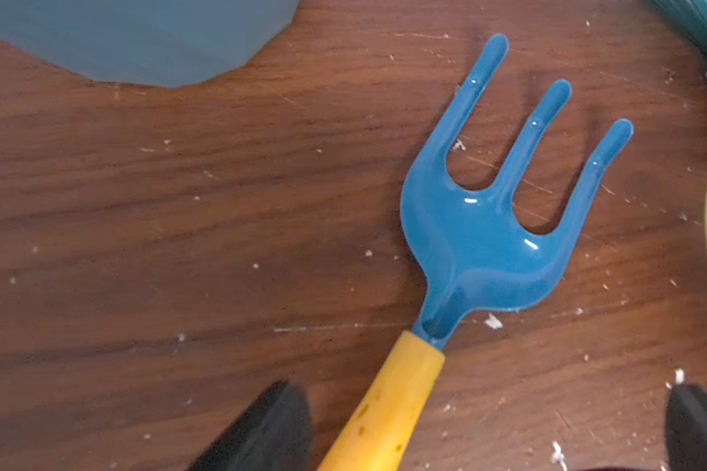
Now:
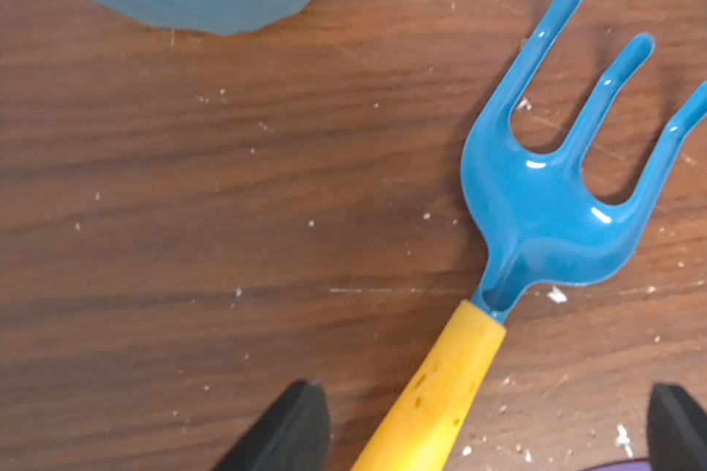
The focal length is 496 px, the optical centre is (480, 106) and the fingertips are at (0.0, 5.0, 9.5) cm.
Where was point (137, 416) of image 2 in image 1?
out of view
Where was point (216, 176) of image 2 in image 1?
[160, 224]
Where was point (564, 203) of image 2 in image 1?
[498, 235]
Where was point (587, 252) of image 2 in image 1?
[519, 280]
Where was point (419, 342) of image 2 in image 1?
[362, 375]
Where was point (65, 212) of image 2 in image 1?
out of view
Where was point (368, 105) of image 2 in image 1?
[311, 151]
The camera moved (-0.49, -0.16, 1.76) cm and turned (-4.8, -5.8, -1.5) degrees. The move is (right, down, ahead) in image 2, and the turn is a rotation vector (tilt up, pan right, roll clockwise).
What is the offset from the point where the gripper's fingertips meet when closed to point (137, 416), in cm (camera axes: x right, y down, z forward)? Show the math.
Match in image 1: out of view, so can't triangulate
Estimated depth ≈ 14.8 cm
Right of the camera ≈ -10.3 cm
Down from the camera ≈ 8.6 cm
Offset = (right, down, depth) - fingertips = (-10.3, 8.6, 14.8) - (0.0, 5.0, 9.5) = (-10.3, 3.6, 5.3) cm
Between the fingers? no
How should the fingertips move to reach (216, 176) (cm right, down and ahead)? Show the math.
Match in image 1: (160, 224)
Lens distortion: small, but non-square pixels can throw off triangulation
Estimated depth ≈ 16.8 cm
Right of the camera ≈ -8.9 cm
Down from the camera ≈ 2.2 cm
Offset = (right, down, depth) - fingertips = (-8.9, 2.2, 16.8) - (0.0, 5.0, 9.5) = (-8.9, -2.8, 7.3) cm
Between the fingers? no
